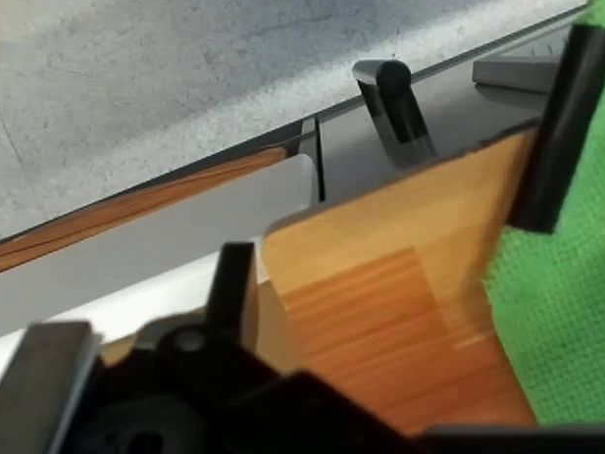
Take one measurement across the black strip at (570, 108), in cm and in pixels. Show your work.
Real size ≈ 4.7 cm
Edges: (530, 231), (597, 27)
Apparent size = √((597 - 530)² + (231 - 27)²) = 215 px
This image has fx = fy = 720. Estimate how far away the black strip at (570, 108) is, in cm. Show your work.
Distance = focal length · real size / apparent size = 720 · 4.7 / 215 = 15.7 cm
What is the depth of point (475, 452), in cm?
8.9
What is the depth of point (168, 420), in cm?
10.3
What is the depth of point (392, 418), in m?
0.190
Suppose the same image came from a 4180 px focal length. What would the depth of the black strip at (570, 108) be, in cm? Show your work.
Distance = focal length · real size / apparent size = 4180 · 4.7 / 215 = 91.4 cm
